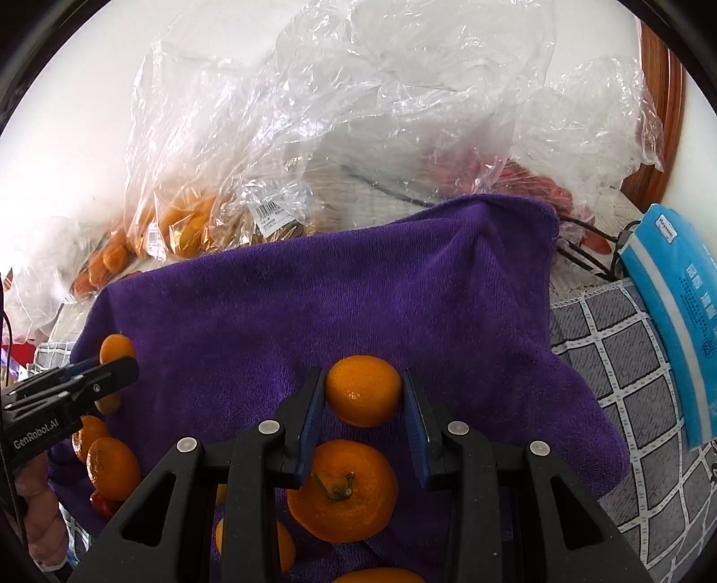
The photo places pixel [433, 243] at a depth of 14.9 centimetres.
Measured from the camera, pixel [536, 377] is 8.9 centimetres away.
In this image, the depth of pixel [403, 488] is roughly 9.9 centimetres.
